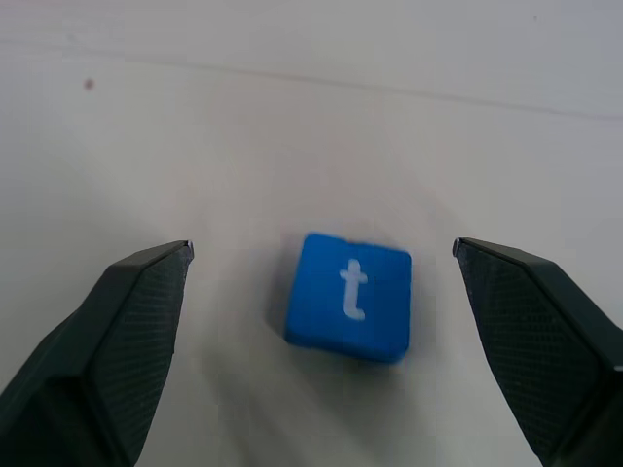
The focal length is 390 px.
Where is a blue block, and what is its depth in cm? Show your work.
Pixel: (348, 308)
Endpoints: (293, 287), (409, 310)
Apparent span = sqrt((409 - 293)**2 + (310 - 287)**2) = 118 px
Real span ~ 3.2 cm
Depth = focal length * real span / apparent span = 390 * 3.2 / 118 = 10.6 cm
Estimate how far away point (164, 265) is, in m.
0.085
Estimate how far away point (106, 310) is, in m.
0.063
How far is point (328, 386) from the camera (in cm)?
10.1
